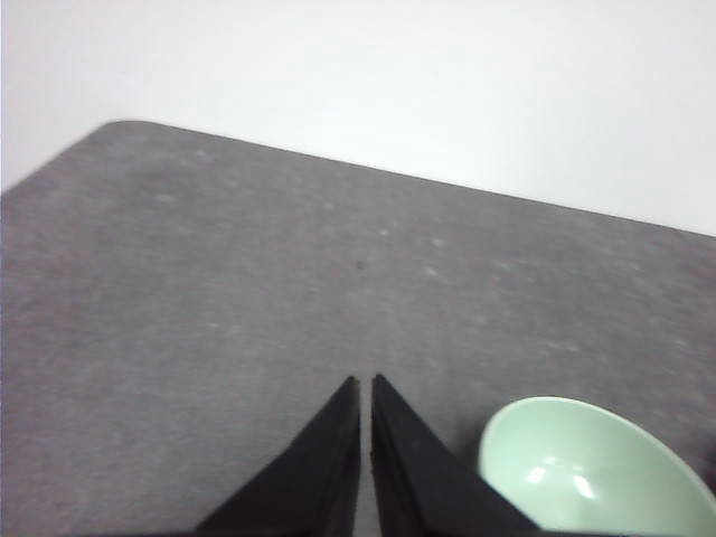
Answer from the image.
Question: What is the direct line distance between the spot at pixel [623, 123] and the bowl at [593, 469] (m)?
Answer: 0.571 m

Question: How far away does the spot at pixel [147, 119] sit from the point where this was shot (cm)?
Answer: 70.5 cm

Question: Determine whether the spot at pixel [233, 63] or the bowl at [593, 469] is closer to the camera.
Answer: the bowl at [593, 469]

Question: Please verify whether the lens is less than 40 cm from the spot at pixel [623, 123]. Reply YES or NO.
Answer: NO

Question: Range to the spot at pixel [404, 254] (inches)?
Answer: 21.8 in

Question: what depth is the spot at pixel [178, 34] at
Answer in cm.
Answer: 64.7 cm

